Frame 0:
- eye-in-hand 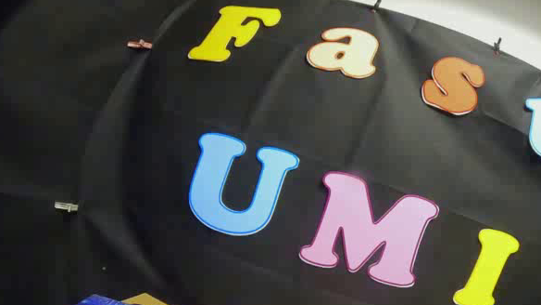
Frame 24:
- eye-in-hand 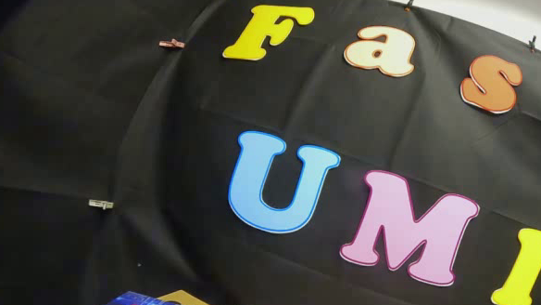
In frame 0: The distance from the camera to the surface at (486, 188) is 79.5 centimetres.
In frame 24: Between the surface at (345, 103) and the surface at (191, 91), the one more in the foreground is the surface at (345, 103).
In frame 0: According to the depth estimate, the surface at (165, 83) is 123.6 centimetres from the camera.
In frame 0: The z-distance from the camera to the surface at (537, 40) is 97.1 centimetres.
